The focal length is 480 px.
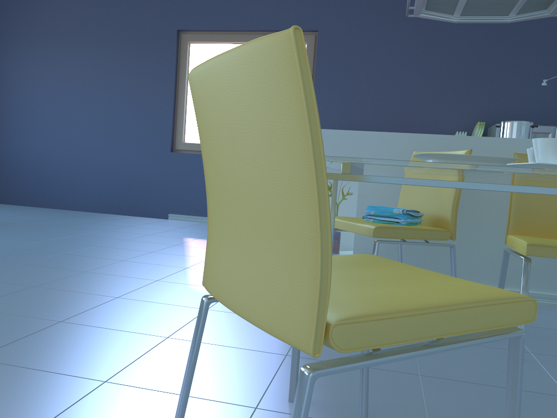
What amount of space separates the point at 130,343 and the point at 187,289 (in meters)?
0.72

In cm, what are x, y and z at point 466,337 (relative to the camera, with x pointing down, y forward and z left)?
(19, 70, -27)

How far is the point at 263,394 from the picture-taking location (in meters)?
1.19

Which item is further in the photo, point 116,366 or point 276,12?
point 276,12

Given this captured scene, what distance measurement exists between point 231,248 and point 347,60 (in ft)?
13.9

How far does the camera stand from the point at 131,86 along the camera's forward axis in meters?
5.13

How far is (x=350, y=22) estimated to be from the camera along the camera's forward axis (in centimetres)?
461

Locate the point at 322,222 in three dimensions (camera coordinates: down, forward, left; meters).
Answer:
(0.02, 0.56, -0.05)

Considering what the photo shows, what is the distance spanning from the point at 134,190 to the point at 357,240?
3335mm

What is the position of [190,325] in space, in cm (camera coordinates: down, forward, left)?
(41, 168, 31)

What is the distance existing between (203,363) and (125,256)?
1677 mm

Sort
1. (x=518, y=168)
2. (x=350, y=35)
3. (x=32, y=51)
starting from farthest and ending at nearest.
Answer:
(x=32, y=51)
(x=350, y=35)
(x=518, y=168)

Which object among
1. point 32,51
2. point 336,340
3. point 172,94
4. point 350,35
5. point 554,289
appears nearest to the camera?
point 336,340

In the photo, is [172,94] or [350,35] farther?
[172,94]

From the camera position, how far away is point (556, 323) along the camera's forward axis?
6.68ft

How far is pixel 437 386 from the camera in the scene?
4.29ft

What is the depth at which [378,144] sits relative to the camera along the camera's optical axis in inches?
97.2

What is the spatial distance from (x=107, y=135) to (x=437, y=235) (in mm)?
4246

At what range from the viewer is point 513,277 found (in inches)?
93.0

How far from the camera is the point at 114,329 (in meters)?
1.59

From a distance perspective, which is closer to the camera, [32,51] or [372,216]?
[372,216]

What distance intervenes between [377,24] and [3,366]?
4.28 metres

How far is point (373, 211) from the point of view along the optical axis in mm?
1959
